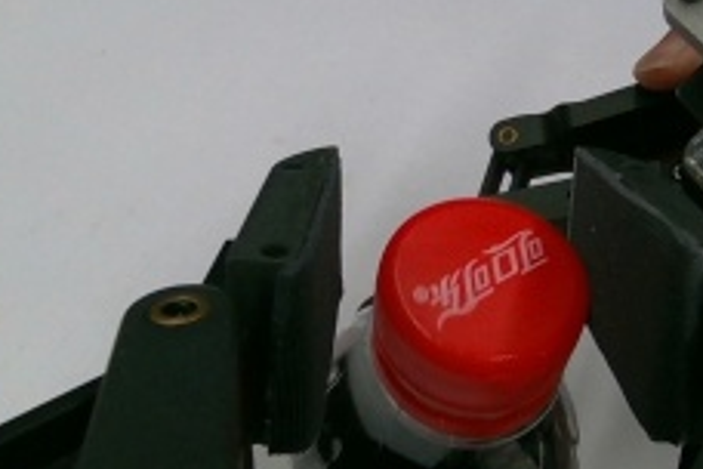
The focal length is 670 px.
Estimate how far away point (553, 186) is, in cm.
17.2
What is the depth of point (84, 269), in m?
0.292
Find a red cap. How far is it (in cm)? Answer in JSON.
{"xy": [479, 297], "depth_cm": 10.3}
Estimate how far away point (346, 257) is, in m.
0.312
